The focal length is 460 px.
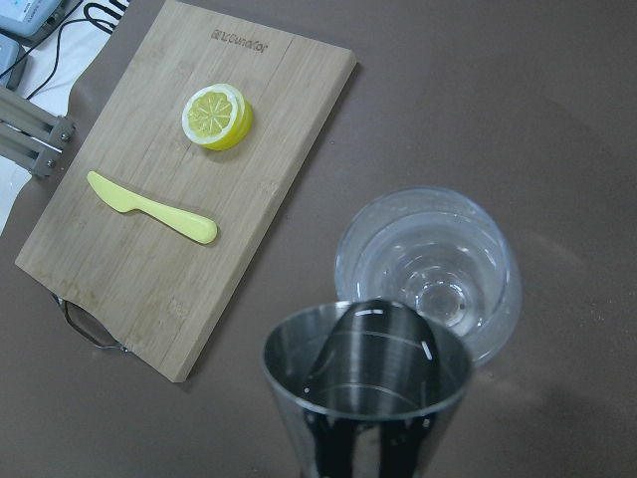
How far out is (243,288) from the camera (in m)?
0.408

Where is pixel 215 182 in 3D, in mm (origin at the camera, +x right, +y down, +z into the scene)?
(-95, -54, 425)

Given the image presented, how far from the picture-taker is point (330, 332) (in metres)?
0.204

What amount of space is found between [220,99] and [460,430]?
338 millimetres

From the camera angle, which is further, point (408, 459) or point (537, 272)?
point (537, 272)

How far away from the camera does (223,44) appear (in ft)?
1.520

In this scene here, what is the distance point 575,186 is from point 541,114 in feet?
0.211

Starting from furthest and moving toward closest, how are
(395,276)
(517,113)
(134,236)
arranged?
(134,236)
(517,113)
(395,276)

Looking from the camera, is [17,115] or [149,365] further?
[17,115]

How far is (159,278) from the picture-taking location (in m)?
0.420

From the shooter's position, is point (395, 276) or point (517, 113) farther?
point (517, 113)

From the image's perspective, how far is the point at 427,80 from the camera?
15.72 inches

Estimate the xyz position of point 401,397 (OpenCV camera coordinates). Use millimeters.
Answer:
(35, 66, 195)

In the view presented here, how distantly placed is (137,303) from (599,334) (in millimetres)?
371

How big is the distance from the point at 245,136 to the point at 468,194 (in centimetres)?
20.5

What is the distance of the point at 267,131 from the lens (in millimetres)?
421

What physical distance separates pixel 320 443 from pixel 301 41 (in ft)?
1.230

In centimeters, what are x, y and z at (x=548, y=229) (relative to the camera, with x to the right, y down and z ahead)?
(16.8, -0.9, 33.9)

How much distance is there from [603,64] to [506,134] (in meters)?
0.089

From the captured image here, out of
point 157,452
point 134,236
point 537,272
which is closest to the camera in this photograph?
point 537,272

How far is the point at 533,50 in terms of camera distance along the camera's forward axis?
375mm

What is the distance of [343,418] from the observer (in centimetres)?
15.2

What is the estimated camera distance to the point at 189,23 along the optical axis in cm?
48.6
